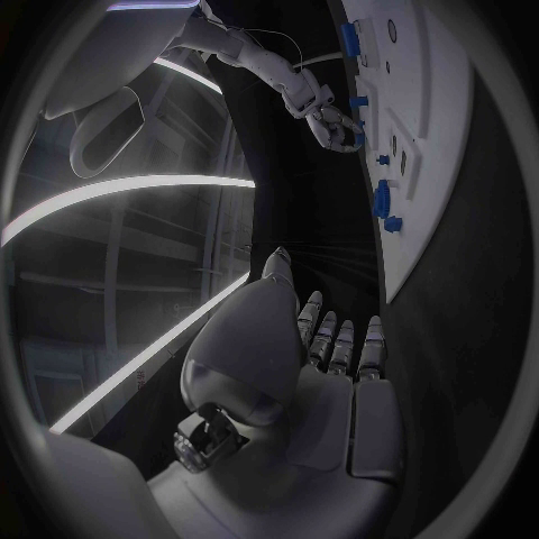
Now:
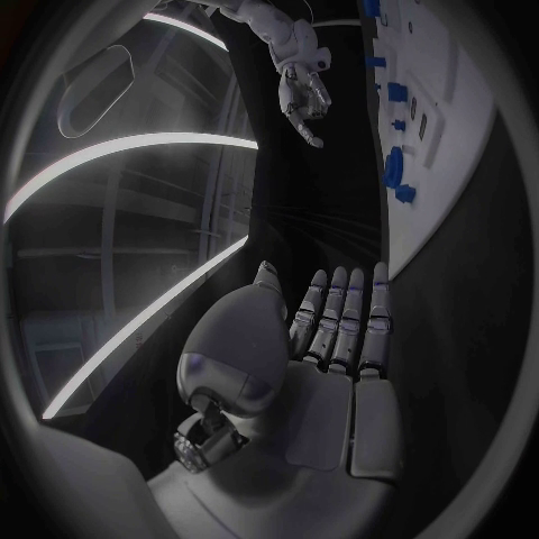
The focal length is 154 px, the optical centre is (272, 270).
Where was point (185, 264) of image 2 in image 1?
[188, 302]
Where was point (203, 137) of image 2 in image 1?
[204, 178]
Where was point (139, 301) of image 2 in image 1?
[142, 338]
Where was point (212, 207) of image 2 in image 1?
[213, 246]
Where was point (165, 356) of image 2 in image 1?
[170, 394]
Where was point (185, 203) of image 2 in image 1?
[187, 243]
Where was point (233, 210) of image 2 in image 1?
[233, 248]
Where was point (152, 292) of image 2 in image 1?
[154, 330]
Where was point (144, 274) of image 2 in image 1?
[147, 312]
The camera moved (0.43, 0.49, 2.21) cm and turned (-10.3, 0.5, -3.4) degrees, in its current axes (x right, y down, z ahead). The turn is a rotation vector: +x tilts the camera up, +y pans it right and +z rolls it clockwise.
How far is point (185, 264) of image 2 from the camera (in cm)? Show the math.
In image 1: (188, 302)
Lens distortion: too large to triangulate
Estimated depth ≈ 216.7 cm
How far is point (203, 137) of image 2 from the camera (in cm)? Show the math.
In image 1: (204, 178)
Lens distortion: too large to triangulate
Estimated depth ≈ 137.9 cm
